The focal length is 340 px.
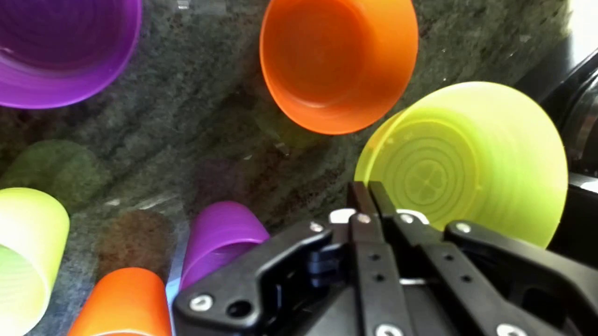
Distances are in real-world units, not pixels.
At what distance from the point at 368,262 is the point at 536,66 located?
0.372m

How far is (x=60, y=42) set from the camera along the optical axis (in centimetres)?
22.2

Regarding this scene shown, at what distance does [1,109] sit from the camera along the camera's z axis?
0.226 m

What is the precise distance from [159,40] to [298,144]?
135 millimetres

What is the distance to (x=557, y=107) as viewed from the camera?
0.335 m

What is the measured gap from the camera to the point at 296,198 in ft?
1.057

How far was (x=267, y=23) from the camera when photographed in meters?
0.248

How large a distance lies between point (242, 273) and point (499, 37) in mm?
351

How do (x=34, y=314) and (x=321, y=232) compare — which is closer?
(x=321, y=232)

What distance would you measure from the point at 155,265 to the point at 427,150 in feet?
0.799

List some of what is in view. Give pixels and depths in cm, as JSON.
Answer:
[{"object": "lime-green bowl", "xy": [507, 153], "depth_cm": 19.2}]

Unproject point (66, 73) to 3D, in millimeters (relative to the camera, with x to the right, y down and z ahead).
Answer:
(-156, -64, 227)

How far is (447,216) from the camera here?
223 mm

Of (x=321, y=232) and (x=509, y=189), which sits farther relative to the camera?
(x=509, y=189)

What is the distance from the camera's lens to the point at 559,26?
0.350 meters

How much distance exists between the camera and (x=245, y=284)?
0.301 ft

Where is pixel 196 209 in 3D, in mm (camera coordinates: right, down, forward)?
(-90, 35, 294)

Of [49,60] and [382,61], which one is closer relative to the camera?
[49,60]
